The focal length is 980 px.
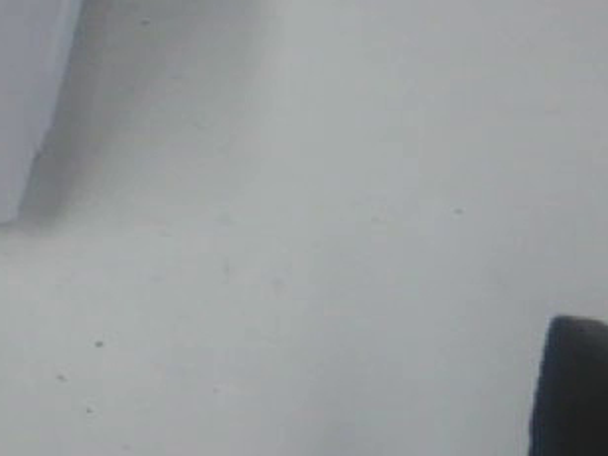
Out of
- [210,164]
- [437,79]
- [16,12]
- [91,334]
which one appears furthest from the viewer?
[437,79]

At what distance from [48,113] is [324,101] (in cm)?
11.0

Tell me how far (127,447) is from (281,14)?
196 mm

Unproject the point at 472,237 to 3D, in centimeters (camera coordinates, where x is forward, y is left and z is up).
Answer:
(36.6, -6.1, -0.3)

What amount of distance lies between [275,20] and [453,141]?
93 mm

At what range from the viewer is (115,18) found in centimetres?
41.1

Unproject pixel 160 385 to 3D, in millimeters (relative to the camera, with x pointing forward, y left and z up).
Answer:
(327, 47, -52)

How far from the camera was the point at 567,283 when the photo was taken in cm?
35.9

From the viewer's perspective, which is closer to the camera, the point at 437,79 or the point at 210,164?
the point at 210,164

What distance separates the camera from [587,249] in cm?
36.7

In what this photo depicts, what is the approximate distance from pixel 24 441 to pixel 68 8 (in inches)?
6.49

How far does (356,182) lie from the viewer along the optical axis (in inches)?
14.76

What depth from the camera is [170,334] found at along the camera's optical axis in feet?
1.103

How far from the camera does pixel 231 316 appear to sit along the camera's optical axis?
13.44 inches

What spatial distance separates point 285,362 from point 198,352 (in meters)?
0.029

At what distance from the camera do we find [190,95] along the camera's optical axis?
0.392 meters

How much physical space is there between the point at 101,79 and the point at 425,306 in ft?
0.517

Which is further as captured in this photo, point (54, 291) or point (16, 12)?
point (54, 291)

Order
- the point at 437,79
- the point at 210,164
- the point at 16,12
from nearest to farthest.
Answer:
the point at 16,12 < the point at 210,164 < the point at 437,79

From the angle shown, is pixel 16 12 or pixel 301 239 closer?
pixel 16 12

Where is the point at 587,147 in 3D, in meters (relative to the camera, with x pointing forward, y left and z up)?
(0.392, -0.109, 0.032)

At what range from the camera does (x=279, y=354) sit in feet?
1.100

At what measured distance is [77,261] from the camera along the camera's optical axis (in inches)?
13.71
